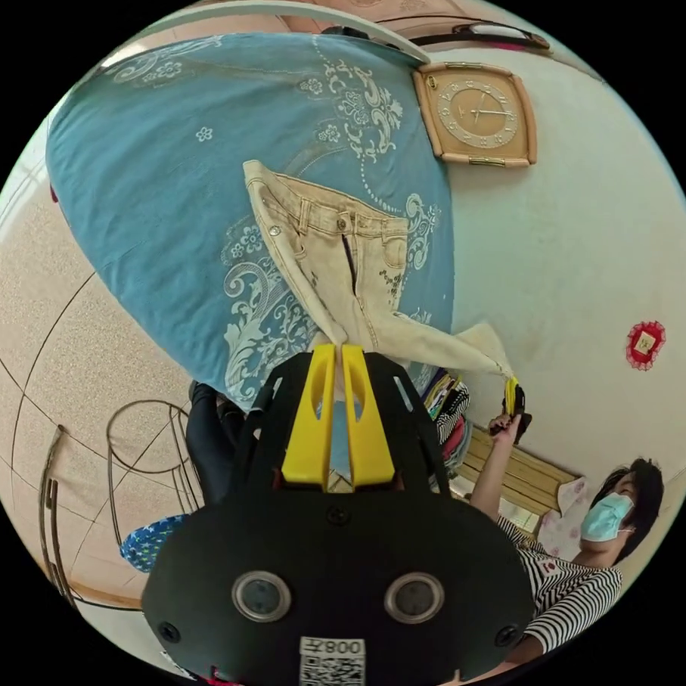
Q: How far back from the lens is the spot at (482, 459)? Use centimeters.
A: 185.9 cm
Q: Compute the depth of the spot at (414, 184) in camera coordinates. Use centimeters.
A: 61.3 cm
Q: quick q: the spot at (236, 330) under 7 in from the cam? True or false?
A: False
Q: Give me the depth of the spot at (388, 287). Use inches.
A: 26.3 in
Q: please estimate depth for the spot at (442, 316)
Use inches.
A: 47.2 in
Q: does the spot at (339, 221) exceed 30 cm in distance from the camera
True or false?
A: True
